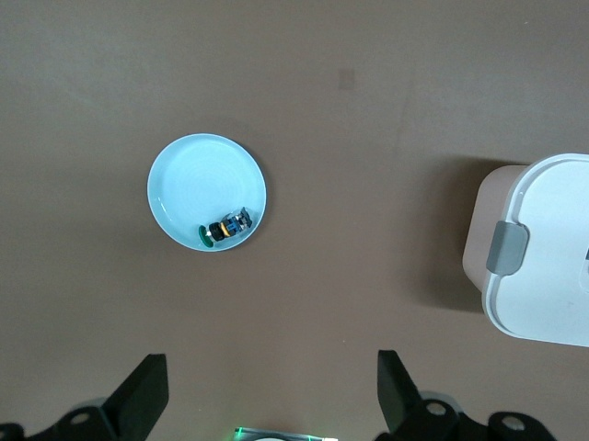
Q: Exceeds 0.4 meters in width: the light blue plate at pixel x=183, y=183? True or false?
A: False
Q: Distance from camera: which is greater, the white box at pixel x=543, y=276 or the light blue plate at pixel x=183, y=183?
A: I'd go with the light blue plate.
